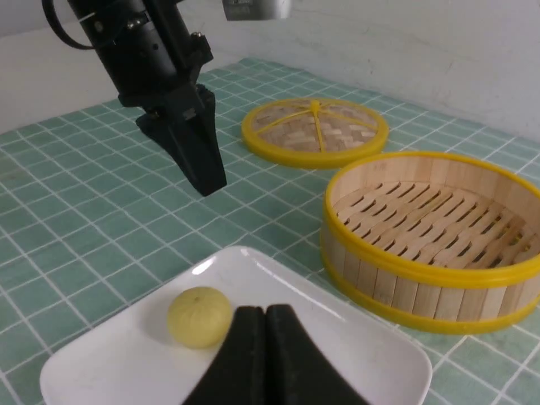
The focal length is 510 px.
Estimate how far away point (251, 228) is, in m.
0.615
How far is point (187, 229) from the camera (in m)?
0.619
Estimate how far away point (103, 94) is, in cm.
104.0
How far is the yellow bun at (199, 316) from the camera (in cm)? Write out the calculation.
Physical span ~ 5.3 cm
Edge pixels: (194, 349), (204, 286)
Apparent span = sqrt((204 - 194)**2 + (349 - 286)**2) = 64 px
Depth = focal length * physical span / apparent span = 510 * 5.3 / 64 = 42.2 cm
